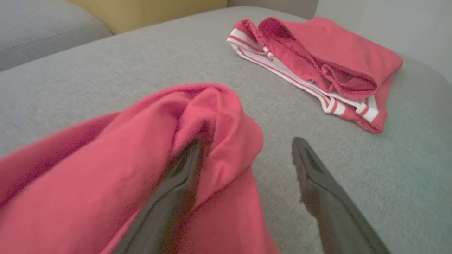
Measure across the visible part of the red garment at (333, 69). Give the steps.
Real size ≈ 20.0 cm
Endpoints: (238, 22), (387, 95)
Size in the image = √((387 - 238)² + (95 - 22)²) = 166 px
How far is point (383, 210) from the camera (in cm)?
16.7
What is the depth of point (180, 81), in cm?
23.0
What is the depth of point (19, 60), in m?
0.358
